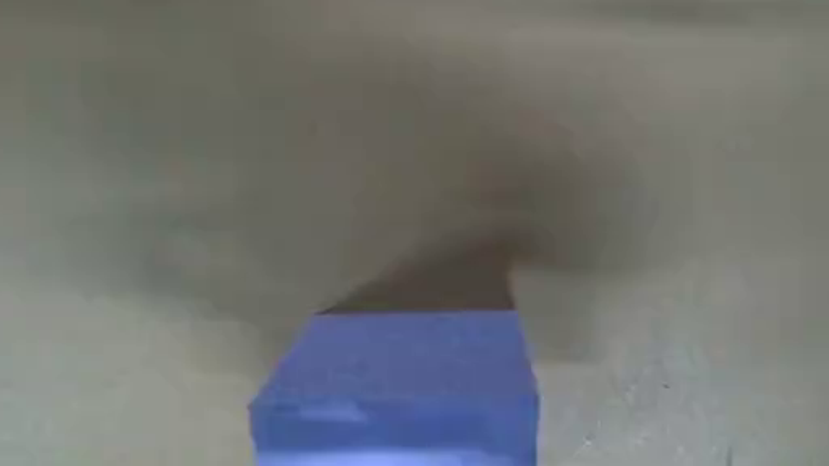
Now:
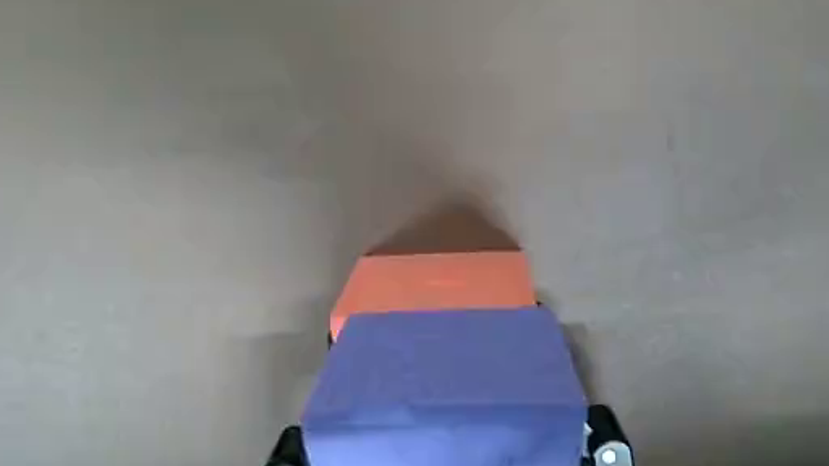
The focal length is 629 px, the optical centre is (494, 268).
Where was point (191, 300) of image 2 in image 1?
out of view
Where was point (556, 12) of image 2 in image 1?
[619, 323]
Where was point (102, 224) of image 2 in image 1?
out of view
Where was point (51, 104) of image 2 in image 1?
[13, 364]
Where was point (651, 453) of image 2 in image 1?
out of view
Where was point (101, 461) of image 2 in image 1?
out of view
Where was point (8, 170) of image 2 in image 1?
out of view
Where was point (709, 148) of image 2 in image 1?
out of view
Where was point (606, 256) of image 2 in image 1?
out of view
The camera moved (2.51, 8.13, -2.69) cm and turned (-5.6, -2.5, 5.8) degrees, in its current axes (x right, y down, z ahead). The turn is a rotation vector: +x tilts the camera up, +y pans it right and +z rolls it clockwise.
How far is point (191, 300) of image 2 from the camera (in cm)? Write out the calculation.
In image 1: out of view, so can't triangulate
Estimated depth ≈ 24.4 cm
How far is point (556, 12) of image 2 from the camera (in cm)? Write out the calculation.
In image 1: (619, 323)
Lens distortion: small
Without the rotation = (619, 323) rotated by (5.6, 2.5, -5.8) degrees = (649, 247)
Shift in y = 247 − 12 = 235 px
Pixels from centre = 247 − 268 = -21 px
Depth = (focal length × move down − pixels from centre × move ahead) / shift = (629 × 8.13 − (-21) × (-2.69)) / 235 = (5113.77 − 56.49) / 235 = 5057.28 / 235 = 21.5 cm
